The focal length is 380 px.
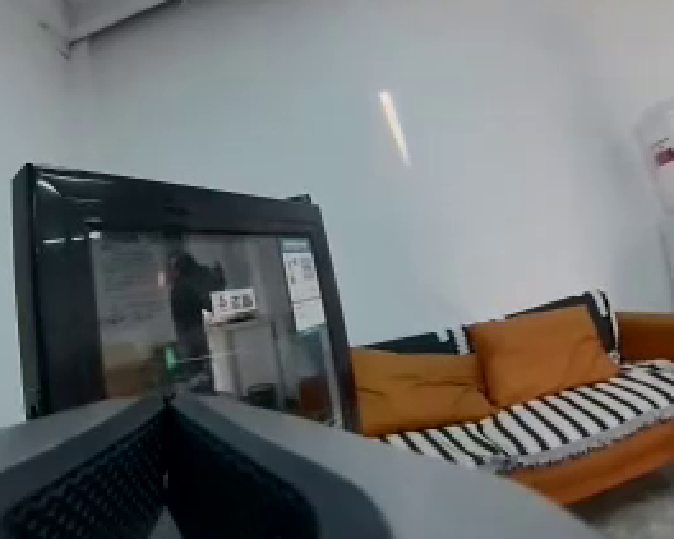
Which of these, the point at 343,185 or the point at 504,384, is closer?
the point at 504,384

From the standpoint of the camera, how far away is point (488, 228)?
1.76 metres

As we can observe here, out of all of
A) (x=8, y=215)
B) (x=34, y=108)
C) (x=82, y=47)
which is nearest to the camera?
(x=8, y=215)

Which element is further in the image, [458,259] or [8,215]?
[458,259]

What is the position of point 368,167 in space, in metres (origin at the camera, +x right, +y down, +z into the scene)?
(0.156, -0.452, 1.773)

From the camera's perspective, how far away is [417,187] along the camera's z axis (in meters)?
1.77

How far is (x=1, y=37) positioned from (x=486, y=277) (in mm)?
2511

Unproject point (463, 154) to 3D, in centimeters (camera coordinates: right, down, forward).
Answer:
(58.2, -49.0, 177.3)

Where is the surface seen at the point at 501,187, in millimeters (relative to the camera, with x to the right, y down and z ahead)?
(738, -336, 1768)

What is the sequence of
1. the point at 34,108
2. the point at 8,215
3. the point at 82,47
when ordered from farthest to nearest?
1. the point at 82,47
2. the point at 34,108
3. the point at 8,215

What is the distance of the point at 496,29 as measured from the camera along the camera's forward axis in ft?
5.89

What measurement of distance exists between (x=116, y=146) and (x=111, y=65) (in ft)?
1.85

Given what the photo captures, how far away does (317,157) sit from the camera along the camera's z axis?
1771 millimetres

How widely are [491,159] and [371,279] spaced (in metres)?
0.76

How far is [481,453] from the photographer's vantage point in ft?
3.70

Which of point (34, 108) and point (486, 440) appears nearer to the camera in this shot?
point (486, 440)

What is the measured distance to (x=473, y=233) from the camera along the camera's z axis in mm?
1764

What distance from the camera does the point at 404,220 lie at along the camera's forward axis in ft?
5.79

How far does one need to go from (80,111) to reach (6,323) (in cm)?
134.9

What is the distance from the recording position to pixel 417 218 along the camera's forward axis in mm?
1767

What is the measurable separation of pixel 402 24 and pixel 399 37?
0.257 ft

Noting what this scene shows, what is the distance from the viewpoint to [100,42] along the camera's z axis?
1795mm

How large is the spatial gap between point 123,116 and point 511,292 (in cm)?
210.8
